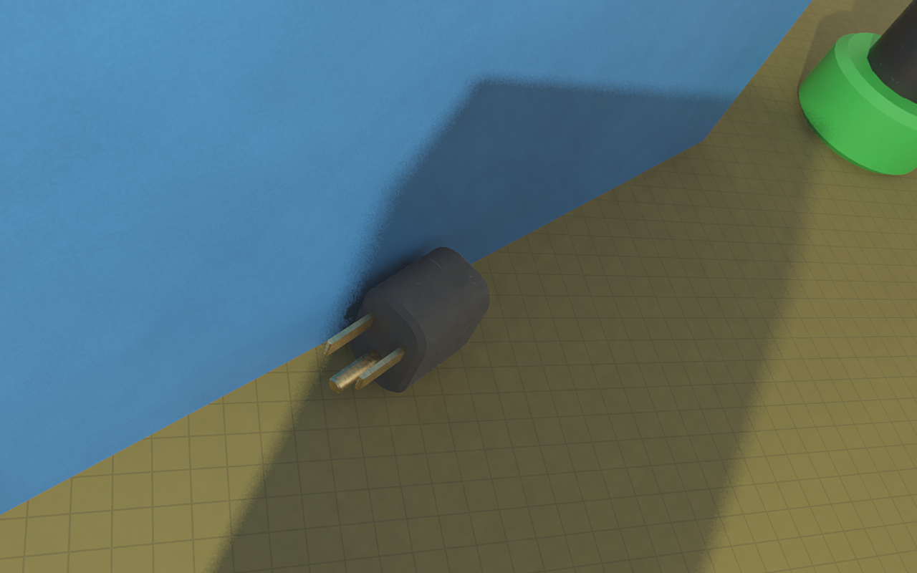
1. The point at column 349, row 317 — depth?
about 0.244 metres
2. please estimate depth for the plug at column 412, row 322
about 0.217 metres
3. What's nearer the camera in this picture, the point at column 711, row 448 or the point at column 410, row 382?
the point at column 410, row 382
